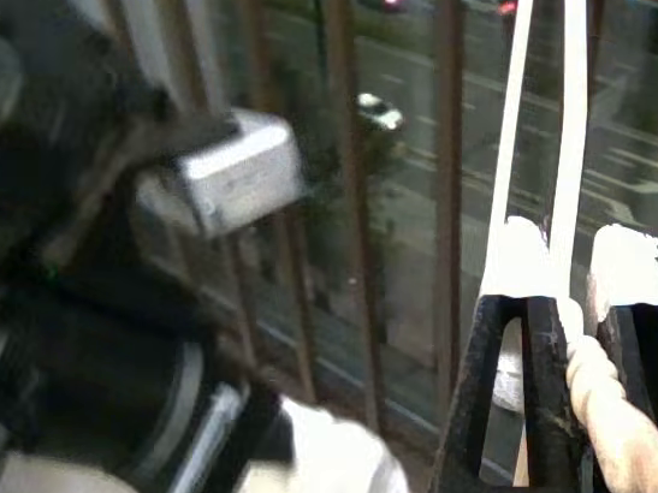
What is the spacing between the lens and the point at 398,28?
2.351 feet

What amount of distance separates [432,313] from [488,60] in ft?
1.181

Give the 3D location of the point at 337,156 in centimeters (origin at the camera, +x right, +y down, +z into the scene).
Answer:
(1.2, -10.1, 89.5)

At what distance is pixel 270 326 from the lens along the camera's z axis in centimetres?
125.4

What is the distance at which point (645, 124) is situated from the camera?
568 millimetres

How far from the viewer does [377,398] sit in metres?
1.097

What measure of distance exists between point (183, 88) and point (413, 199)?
1.252ft

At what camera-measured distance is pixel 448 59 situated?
68.0 cm

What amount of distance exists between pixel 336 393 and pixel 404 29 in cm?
67.0

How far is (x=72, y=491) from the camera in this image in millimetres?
1557

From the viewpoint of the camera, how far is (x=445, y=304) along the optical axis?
0.877 meters

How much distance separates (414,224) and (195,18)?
0.348m

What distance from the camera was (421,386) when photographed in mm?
1042

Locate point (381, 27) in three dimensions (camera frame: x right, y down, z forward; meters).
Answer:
(0.050, -0.203, 0.731)

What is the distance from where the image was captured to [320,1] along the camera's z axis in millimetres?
775

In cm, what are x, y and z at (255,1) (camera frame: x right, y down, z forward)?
(-7.0, -25.1, 84.1)

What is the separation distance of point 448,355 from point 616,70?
18.13 inches
